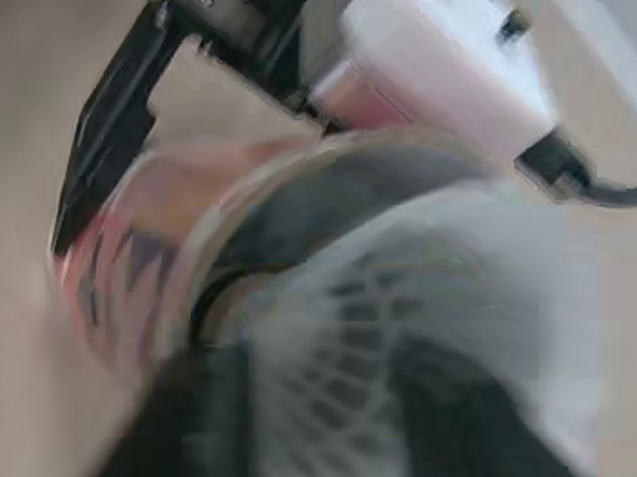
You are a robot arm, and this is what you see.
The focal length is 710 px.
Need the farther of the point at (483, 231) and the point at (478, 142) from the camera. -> the point at (478, 142)
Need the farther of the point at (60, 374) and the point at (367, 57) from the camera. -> the point at (60, 374)
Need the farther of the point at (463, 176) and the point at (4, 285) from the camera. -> the point at (4, 285)
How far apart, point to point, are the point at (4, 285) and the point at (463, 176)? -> 0.150m
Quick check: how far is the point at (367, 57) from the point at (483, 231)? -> 0.041m
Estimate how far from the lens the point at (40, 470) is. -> 0.198m
